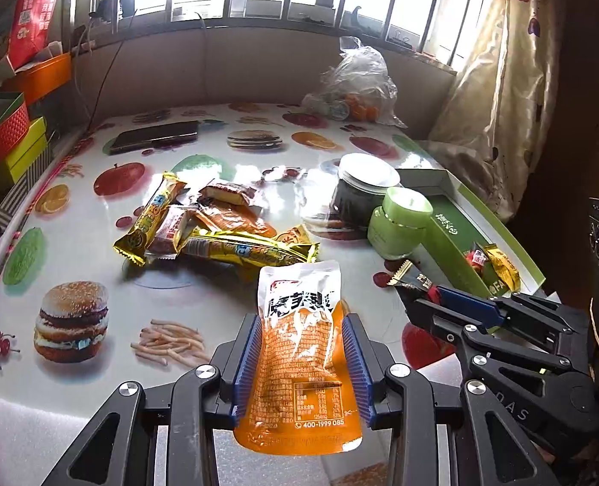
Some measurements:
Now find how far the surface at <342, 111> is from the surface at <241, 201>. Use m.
0.402

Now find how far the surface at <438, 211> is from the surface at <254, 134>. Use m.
0.328

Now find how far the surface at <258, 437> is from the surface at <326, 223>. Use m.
0.235

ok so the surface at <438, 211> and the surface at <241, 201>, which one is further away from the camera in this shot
surface at <438, 211>

